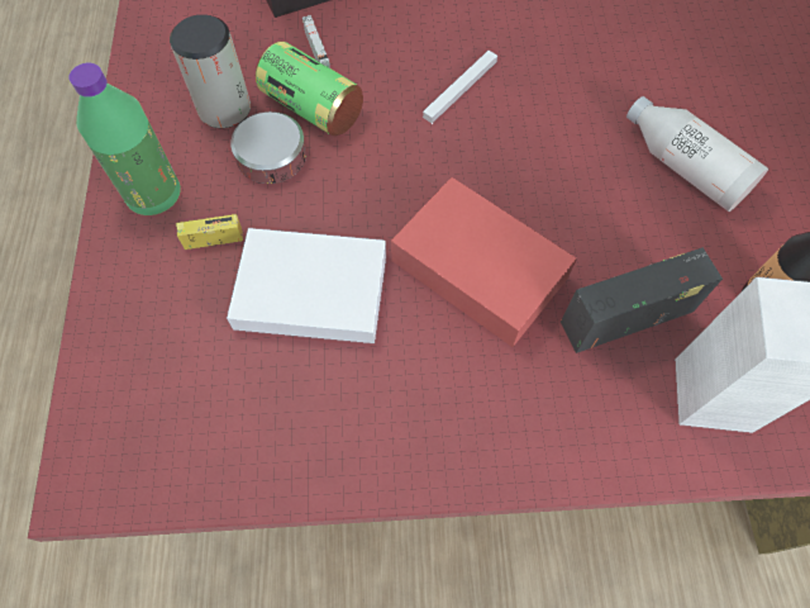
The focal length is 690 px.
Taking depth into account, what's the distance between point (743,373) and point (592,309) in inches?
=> 5.8 in
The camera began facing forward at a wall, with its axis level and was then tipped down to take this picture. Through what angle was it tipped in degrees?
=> 64 deg
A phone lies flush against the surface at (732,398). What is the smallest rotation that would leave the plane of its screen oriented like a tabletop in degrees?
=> 90 deg
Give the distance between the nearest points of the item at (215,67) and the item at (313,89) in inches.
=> 0.5 in
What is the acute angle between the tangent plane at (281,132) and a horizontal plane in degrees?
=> 0 deg
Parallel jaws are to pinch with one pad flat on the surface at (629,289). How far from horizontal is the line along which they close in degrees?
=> 90 deg
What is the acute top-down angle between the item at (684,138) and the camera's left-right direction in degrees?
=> 48 deg
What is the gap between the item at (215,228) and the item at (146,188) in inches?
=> 1.8 in
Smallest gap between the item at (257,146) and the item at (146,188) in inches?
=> 2.8 in
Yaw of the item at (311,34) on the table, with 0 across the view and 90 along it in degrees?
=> 71 deg
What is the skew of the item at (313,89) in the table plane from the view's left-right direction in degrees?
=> 37 deg
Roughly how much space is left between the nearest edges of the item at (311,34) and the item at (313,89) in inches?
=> 0.5 in
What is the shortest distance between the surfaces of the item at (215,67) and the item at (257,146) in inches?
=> 0.9 in
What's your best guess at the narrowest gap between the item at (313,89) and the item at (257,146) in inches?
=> 0.5 in
